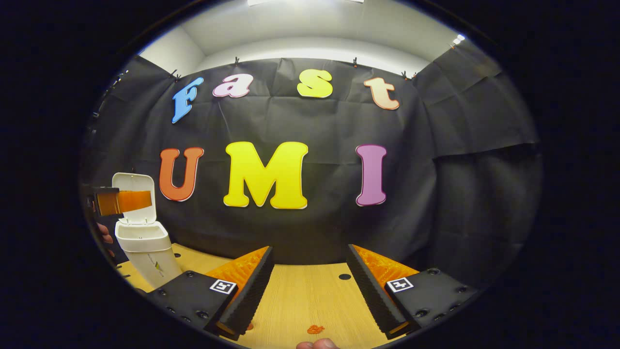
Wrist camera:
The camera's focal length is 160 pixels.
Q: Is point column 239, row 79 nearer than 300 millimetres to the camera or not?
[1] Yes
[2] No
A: 2
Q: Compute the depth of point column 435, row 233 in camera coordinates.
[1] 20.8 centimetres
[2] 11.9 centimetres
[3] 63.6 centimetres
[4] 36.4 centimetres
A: 3
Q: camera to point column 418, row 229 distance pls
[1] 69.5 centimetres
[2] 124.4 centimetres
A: 1
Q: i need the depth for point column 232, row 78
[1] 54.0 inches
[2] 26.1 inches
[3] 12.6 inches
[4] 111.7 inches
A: 2
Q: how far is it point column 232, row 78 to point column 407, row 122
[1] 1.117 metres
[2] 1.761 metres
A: 1
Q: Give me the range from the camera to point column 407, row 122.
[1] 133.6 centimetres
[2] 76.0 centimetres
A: 2
